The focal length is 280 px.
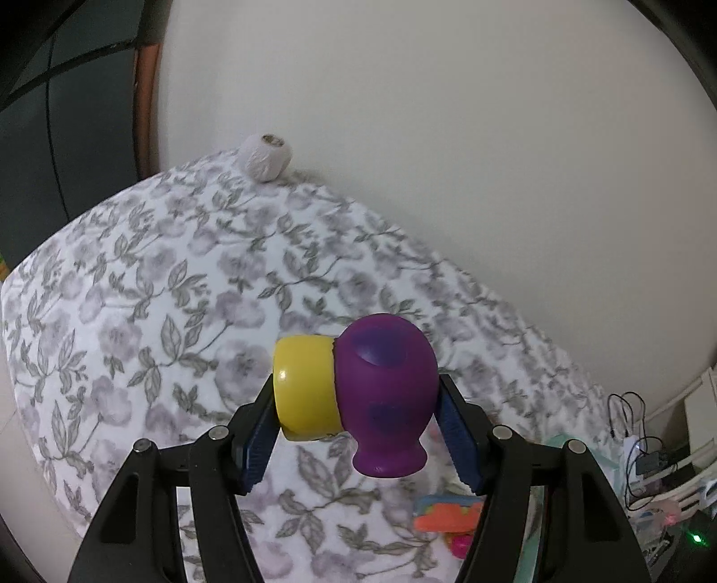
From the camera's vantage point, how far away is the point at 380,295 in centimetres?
40.1

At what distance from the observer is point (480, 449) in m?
0.065

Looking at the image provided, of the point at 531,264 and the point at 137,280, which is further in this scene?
the point at 531,264

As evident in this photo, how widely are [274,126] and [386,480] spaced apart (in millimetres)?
782

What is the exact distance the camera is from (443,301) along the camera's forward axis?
43.6cm

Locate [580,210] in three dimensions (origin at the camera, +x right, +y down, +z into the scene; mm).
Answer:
(399, -174, 348)

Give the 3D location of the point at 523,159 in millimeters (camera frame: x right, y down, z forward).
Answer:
(290, -259, 366)

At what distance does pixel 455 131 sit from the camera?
0.404 m

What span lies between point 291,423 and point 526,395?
408 mm

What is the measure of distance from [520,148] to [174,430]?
631mm

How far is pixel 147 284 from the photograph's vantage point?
296 mm

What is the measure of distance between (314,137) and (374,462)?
661 mm

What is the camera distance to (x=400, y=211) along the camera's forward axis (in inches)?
22.08

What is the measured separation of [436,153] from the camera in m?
0.445

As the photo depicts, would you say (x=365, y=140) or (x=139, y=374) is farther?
(x=365, y=140)

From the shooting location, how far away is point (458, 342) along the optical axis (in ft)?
1.275

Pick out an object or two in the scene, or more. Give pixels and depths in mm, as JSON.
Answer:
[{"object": "flowered cloth", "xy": [157, 292], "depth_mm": 294}, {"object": "white yarn ball", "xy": [265, 157], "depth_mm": 455}]

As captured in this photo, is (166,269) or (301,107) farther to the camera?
(301,107)
